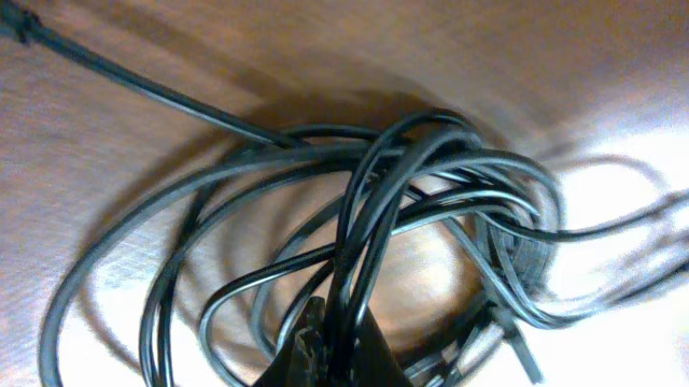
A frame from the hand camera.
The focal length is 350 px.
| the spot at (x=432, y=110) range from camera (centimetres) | 9.3 |
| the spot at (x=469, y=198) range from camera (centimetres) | 10.1 |
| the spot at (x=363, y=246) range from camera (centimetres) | 8.3 |
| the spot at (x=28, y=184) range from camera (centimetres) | 8.2 |
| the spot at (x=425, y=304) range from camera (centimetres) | 12.8 |
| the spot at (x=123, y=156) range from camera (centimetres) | 8.3 |
